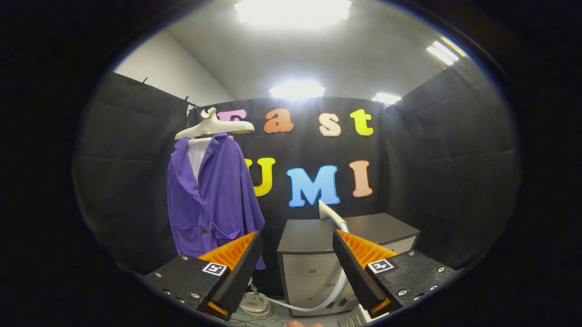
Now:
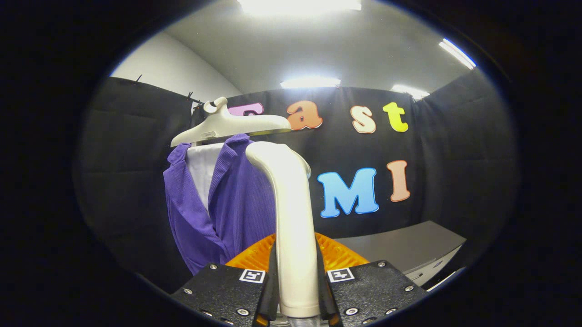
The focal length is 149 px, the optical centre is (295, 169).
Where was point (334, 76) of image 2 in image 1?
[320, 84]
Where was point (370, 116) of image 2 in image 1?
[336, 122]
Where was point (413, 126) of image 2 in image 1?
[379, 130]
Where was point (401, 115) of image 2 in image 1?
[367, 121]
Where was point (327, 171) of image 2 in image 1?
[295, 167]
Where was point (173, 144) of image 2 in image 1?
[177, 138]
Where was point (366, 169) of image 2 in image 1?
[328, 166]
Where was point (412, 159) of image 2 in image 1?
[375, 159]
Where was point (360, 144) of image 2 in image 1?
[326, 146]
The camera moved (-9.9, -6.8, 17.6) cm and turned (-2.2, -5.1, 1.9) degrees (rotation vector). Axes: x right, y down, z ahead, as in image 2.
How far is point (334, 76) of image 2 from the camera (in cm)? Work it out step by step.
Same point in image 1: (320, 84)
Lens distortion: too large to triangulate
Estimated depth ≈ 265.3 cm
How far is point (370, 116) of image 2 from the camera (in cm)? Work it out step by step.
Same point in image 1: (336, 122)
Lens distortion: too large to triangulate
Estimated depth ≈ 86.7 cm
